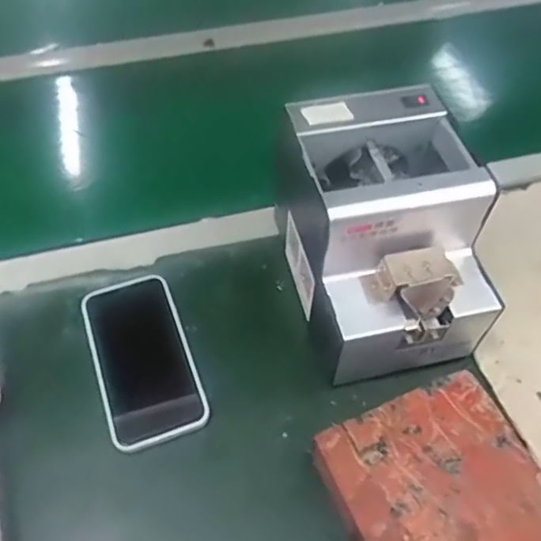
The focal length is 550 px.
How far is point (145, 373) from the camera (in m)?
0.440
